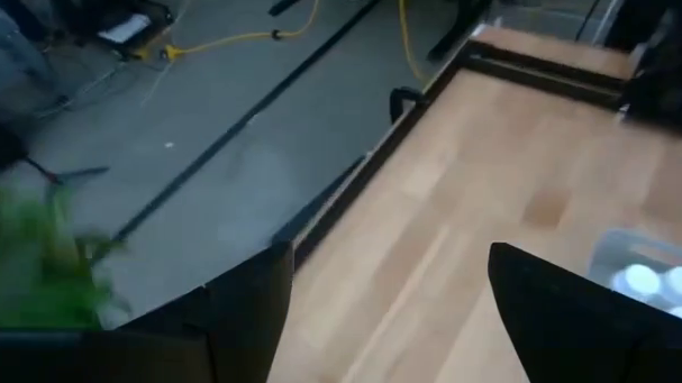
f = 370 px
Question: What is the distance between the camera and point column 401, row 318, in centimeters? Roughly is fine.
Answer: The depth is 49 cm.

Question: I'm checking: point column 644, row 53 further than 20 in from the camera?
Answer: Yes.

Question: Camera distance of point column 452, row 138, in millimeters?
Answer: That's 668 mm.

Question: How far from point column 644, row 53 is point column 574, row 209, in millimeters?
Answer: roughly 379 mm

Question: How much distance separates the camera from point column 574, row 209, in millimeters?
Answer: Maybe 546 mm.

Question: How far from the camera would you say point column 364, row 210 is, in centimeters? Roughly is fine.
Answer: Somewhere near 61 cm.

